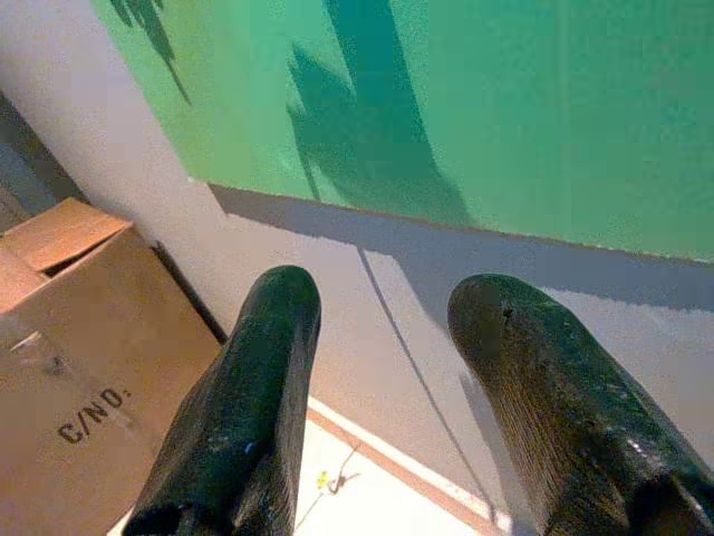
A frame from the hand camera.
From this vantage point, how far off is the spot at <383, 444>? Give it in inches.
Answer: 30.0
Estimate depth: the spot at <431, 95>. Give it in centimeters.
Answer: 22.9
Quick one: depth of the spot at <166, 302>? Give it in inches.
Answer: 35.2
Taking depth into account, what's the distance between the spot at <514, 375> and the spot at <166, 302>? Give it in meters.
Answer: 0.912
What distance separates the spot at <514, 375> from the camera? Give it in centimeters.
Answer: 7.6
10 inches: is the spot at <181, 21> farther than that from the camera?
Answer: yes
